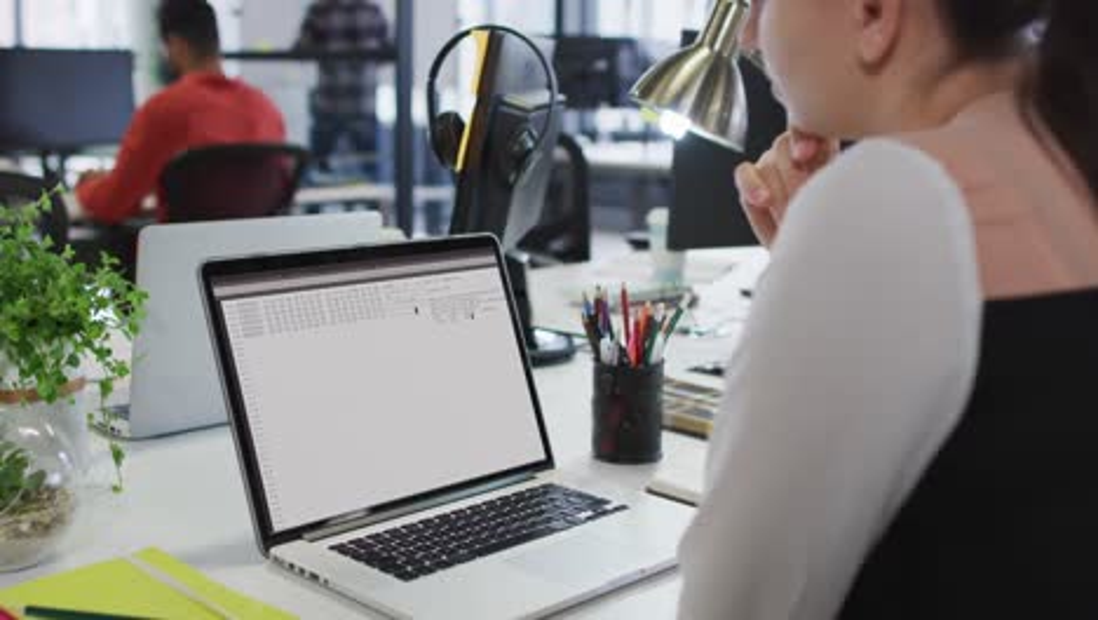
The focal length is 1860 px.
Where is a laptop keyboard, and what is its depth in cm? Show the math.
Location: (475, 531)
Endpoints: (329, 548), (625, 506)
Size in the image = sqrt((625 - 329)^2 + (548 - 506)^2) = 299 px
True size ≈ 26.5 cm
Depth = focal length * true size / size in the image = 1860 * 26.5 / 299 = 164.8 cm
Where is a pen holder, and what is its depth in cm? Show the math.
Location: (627, 414)
Endpoints: (627, 461), (629, 367)
Size in the image = sqrt((629 - 627)^2 + (461 - 367)^2) = 94 px
True size ≈ 9.4 cm
Depth = focal length * true size / size in the image = 1860 * 9.4 / 94 = 186.0 cm
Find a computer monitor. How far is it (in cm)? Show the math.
Location: (500, 163)
Endpoints: (500, 31), (536, 365)
Size in the image = sqrt((536 - 500)^2 + (365 - 31)^2) = 336 px
True size ≈ 38.9 cm
Depth = focal length * true size / size in the image = 1860 * 38.9 / 336 = 215.3 cm
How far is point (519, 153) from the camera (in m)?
2.180
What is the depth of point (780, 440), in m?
1.262
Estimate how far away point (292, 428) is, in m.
1.648
